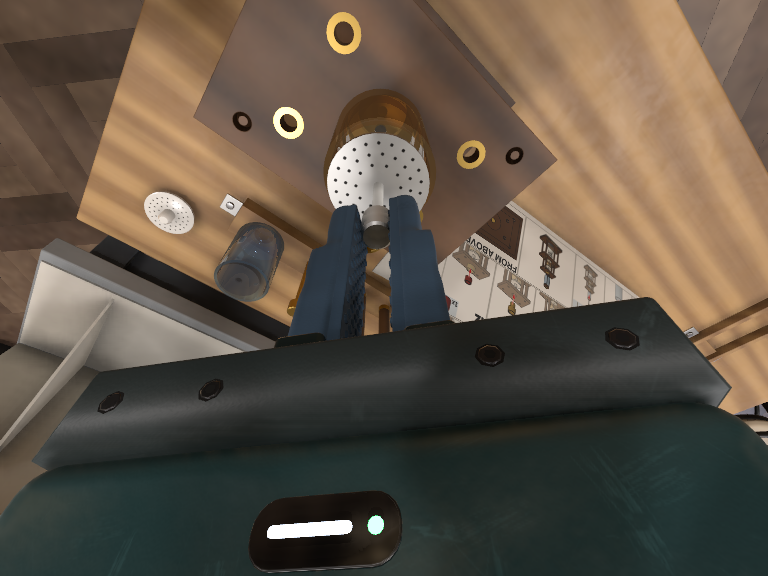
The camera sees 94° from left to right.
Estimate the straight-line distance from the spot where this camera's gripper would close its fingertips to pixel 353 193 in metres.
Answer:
0.037

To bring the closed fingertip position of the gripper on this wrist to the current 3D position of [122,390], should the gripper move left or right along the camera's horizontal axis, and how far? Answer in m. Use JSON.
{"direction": "left", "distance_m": 0.049}

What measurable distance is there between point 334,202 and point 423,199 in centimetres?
4.5

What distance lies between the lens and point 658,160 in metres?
0.420

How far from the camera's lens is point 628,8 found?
33.0 centimetres

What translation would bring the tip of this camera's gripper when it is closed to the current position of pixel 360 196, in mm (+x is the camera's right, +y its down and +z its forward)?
(-9, -18, 30)

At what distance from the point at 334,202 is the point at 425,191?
4.6cm

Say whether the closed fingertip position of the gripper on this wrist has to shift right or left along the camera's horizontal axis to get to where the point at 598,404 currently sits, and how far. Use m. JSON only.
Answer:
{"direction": "right", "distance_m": 0.033}

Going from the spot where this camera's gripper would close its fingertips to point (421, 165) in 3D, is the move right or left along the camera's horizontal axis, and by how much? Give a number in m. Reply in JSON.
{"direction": "right", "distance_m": 0.020}

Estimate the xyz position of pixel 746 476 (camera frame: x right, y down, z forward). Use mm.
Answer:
(40, 21, 40)

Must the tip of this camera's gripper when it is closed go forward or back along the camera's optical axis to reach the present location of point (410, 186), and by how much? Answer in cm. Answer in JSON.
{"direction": "forward", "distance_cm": 2.6}

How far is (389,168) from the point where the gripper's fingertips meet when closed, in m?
0.036

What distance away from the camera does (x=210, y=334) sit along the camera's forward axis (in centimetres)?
52.2

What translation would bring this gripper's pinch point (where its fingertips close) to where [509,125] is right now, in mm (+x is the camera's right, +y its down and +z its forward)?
(82, -75, 77)

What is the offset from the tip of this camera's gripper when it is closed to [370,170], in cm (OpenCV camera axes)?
(-0.4, -2.8, 2.1)

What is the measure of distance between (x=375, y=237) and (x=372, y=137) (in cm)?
5.3

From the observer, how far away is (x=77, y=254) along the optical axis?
0.452 metres

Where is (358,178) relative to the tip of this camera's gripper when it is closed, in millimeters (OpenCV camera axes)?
(-10, -25, 24)

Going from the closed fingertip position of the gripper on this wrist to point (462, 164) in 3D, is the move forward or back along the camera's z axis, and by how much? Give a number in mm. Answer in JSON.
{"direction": "forward", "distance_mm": 93}

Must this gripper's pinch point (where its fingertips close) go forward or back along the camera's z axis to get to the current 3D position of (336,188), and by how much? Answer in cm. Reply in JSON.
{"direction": "forward", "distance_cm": 2.7}
